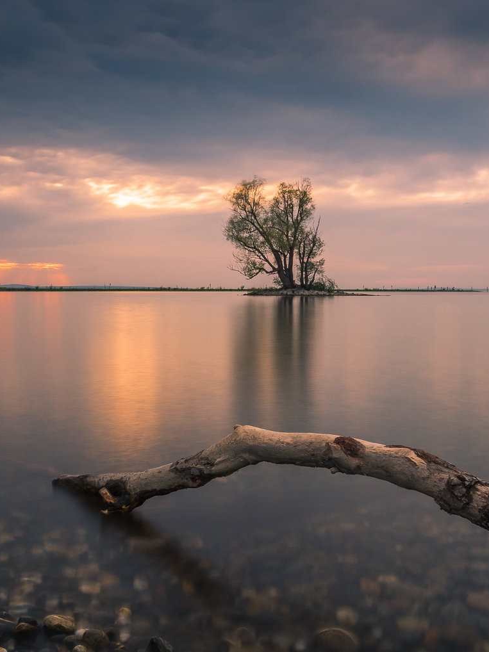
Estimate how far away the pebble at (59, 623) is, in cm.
316.6
